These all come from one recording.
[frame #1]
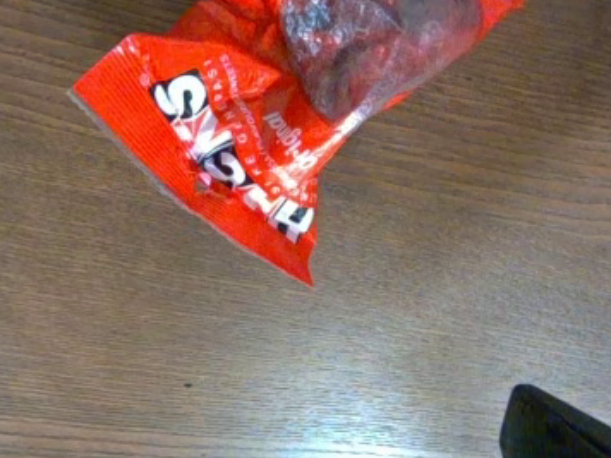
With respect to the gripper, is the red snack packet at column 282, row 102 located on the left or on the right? right
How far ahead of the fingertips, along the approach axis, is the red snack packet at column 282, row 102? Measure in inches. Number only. 5.2
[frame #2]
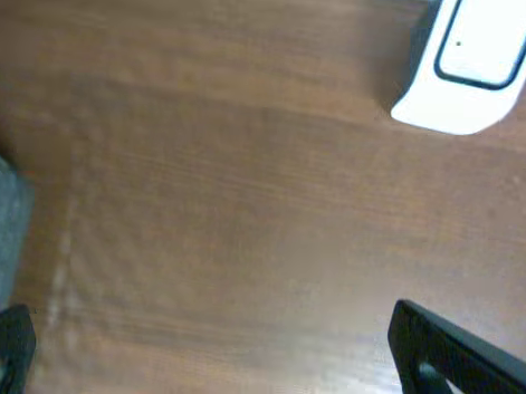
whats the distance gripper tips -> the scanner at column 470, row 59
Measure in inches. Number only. 13.8
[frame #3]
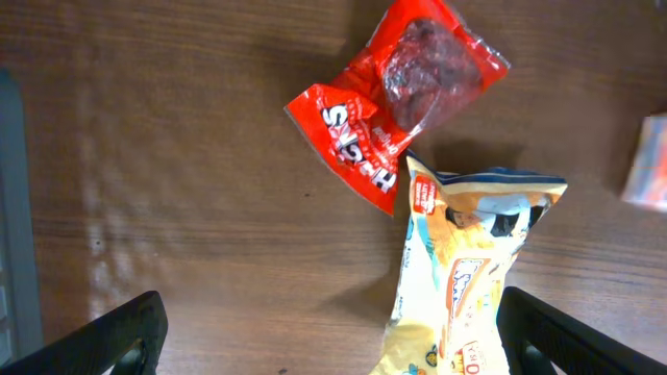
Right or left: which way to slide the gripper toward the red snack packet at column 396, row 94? right
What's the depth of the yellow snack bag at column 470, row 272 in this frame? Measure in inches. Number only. 9.8
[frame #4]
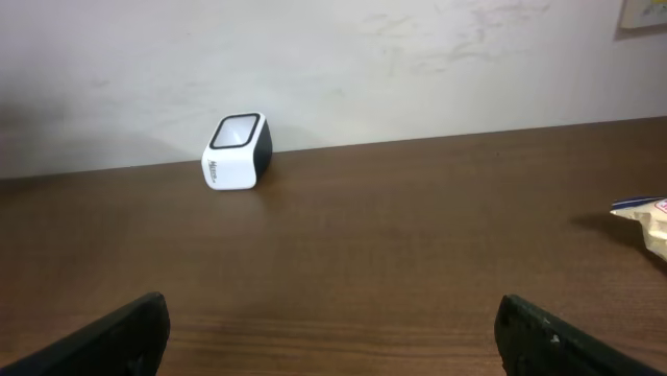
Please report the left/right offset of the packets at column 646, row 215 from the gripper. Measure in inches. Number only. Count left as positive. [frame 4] -11.1
